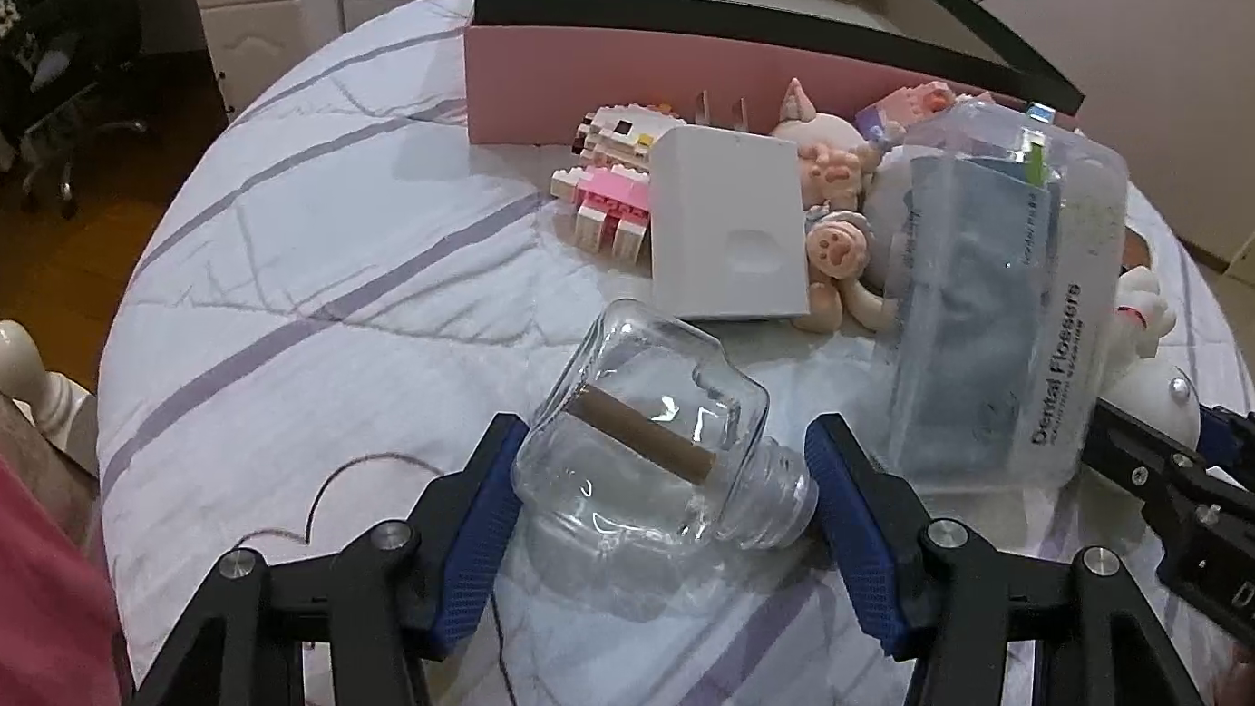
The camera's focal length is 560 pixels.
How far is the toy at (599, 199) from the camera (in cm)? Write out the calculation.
Physical span ≈ 2.3 cm
Edges: (599, 167), (601, 248)
Apparent span = √((601 - 599)² + (248 - 167)²) = 81 px
Depth = focal length · physical span / apparent span = 560 · 2.3 / 81 = 15.9 cm
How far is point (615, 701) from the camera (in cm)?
8.3
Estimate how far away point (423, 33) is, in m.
0.238
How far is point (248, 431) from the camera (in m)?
0.101
